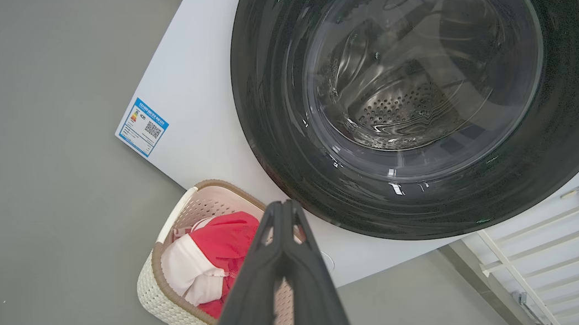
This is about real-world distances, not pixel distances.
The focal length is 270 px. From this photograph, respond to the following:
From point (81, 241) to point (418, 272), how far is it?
43.77 inches

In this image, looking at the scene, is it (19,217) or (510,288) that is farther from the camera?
(510,288)

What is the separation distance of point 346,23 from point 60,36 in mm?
544

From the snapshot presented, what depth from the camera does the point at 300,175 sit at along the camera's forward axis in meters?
0.420

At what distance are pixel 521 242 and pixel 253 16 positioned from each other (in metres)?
1.534

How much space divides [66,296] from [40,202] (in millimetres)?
131

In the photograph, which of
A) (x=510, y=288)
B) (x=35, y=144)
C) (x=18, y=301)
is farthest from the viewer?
(x=510, y=288)

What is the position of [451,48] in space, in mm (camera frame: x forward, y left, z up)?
(330, -198, 139)

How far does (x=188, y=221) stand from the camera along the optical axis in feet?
1.360

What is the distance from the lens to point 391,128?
1.336 feet

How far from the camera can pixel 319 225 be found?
519 millimetres

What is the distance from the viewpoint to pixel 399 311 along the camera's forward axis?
83.5 cm

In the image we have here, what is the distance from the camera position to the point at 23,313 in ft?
0.961

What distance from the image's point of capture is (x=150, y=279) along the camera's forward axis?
33.2 cm

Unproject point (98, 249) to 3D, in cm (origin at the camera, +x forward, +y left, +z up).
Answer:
(38.1, 27.0, -12.4)

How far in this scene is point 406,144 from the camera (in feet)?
1.360

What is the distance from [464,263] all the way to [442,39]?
128.0cm

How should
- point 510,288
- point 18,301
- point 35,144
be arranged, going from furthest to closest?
point 510,288 > point 35,144 > point 18,301

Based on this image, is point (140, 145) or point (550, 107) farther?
point (140, 145)

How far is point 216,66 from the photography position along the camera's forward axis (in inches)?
14.74

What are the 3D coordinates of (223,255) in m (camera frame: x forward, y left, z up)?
(0.371, 0.090, -0.127)

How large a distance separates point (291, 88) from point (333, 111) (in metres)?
0.077
